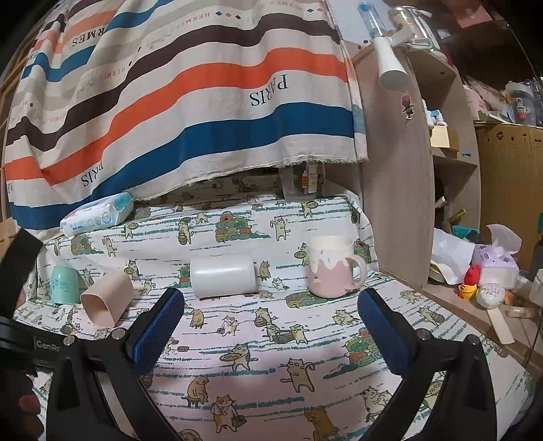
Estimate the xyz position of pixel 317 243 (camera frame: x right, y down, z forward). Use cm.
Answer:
(8.2, 2.5, 36.5)

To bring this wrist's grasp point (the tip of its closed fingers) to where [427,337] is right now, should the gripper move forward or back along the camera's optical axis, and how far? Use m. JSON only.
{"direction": "back", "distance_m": 0.072}

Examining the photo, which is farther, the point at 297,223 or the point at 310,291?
the point at 297,223

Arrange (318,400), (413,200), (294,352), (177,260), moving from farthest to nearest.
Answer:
(177,260) > (413,200) > (294,352) > (318,400)

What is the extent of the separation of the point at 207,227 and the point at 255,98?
11.92 inches

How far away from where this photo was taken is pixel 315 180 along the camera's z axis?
1.446 ft

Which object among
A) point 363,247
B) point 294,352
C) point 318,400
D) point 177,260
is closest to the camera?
point 318,400

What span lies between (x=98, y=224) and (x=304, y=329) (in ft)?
1.556

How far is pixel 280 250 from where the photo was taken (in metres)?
0.442

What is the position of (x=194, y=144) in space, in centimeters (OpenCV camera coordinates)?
(-14.5, -16.0, 35.1)

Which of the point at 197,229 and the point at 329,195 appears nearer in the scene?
the point at 197,229

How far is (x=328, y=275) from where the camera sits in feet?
1.045

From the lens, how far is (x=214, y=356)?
215mm

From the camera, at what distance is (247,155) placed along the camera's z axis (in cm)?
42.2

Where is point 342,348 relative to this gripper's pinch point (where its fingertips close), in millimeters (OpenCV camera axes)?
(86, 109, 85)

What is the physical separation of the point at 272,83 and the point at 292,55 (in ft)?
0.263

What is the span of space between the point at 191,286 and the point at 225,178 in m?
0.301

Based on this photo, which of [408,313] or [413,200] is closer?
[408,313]

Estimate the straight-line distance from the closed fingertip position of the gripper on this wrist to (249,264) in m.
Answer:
0.229

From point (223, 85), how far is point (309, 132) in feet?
0.670

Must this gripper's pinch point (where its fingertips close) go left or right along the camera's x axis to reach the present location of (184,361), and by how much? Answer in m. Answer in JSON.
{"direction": "left", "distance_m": 0.109}

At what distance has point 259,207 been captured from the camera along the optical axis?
16.83 inches

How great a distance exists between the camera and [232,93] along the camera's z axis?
0.362 meters

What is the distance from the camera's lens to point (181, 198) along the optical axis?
53.1 cm

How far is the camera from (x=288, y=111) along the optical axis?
342 mm

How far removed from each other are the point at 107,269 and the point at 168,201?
25.1 centimetres

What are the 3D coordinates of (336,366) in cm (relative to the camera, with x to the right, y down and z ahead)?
(7.2, 15.3, 18.7)
